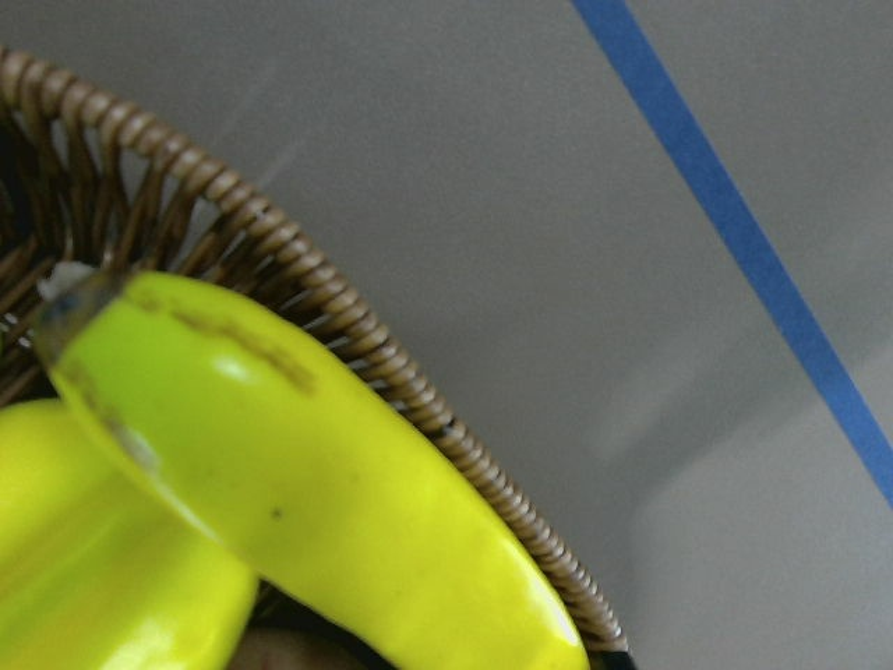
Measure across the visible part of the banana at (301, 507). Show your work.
Actual size ≈ 3.7 cm
Endpoints: (255, 567), (383, 401)
Apparent size = √((383 − 255)² + (567 − 401)²) = 210 px
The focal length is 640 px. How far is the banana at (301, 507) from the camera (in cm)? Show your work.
Depth = focal length × actual size ÷ apparent size = 640 × 3.7 ÷ 210 = 11.3 cm
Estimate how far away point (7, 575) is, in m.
0.116
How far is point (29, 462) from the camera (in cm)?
11.9
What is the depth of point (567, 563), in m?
0.146
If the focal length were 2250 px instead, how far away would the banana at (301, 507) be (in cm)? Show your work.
Depth = focal length × actual size ÷ apparent size = 2250 × 3.7 ÷ 210 = 39.6 cm
